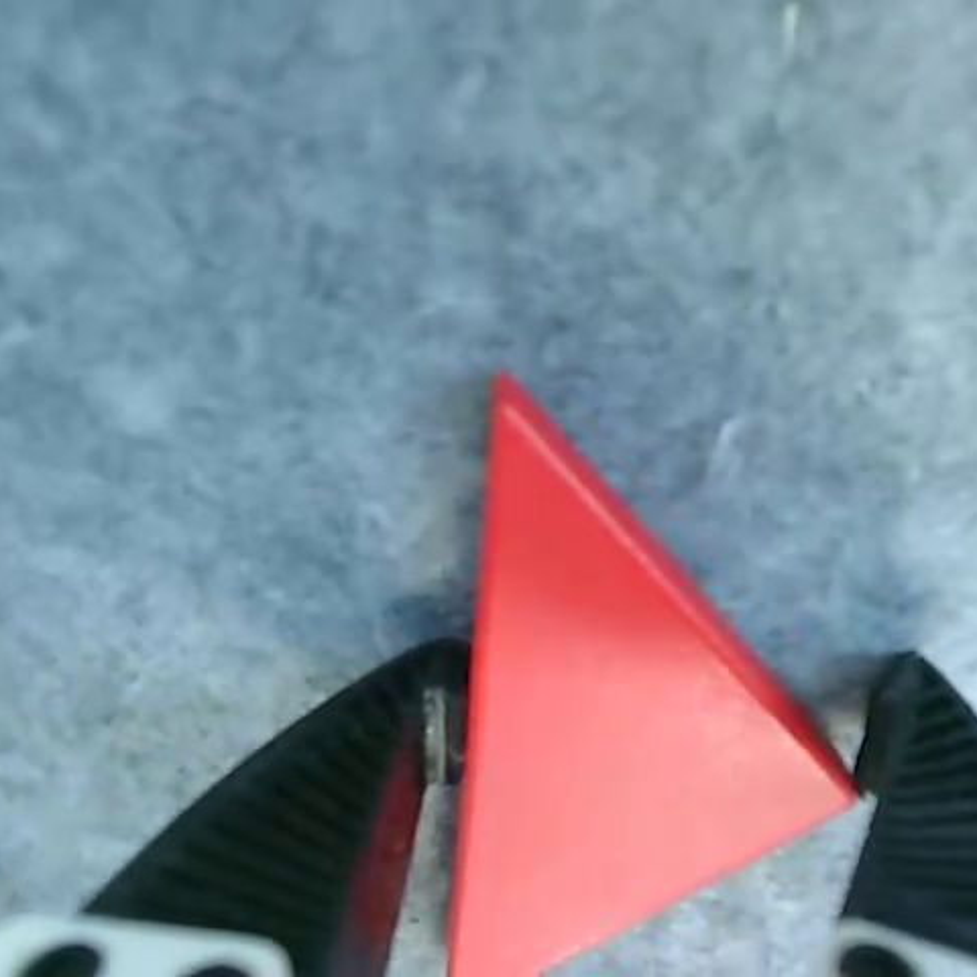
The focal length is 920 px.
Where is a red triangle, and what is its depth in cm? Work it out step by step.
Pixel: (644, 762)
Edge pixels: (473, 676), (792, 701)
Apparent span = √((792 − 473)² + (701 − 676)²) = 320 px
Actual span ≈ 3.8 cm
Depth = focal length × actual span ÷ apparent span = 920 × 3.8 ÷ 320 = 10.9 cm
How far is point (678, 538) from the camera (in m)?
0.108
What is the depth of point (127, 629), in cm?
11.7
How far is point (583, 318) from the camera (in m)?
0.097
